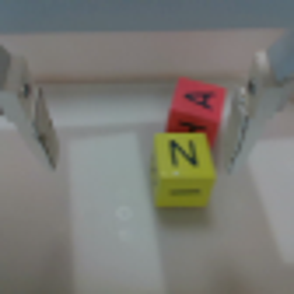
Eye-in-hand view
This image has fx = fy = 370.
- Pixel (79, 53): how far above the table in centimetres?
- Approximately 2.4 centimetres.
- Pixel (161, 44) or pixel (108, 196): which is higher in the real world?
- Pixel (161, 44).
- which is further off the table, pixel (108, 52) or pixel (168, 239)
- Pixel (108, 52).
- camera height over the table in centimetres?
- Approximately 21.3 centimetres.
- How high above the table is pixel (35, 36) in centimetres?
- Approximately 3.8 centimetres.
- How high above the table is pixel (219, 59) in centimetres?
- Approximately 1.6 centimetres.
